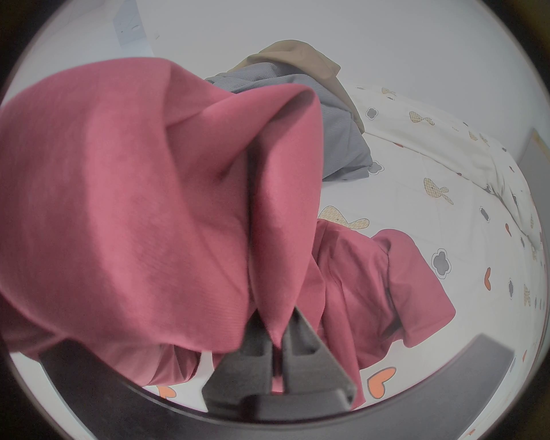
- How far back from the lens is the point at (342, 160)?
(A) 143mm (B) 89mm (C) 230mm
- C
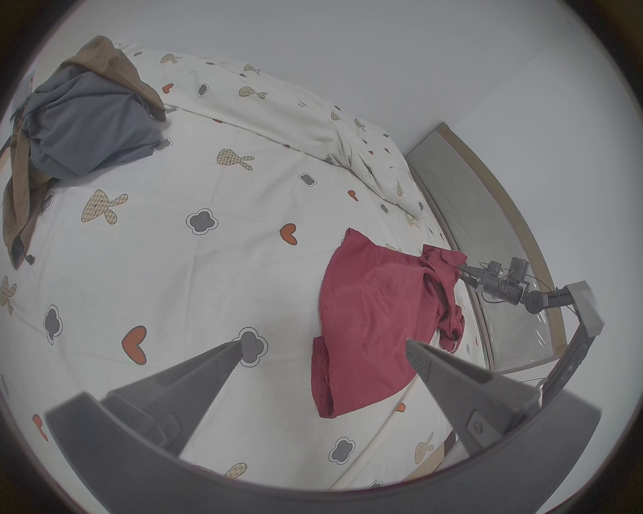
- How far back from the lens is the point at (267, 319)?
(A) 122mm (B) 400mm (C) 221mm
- C
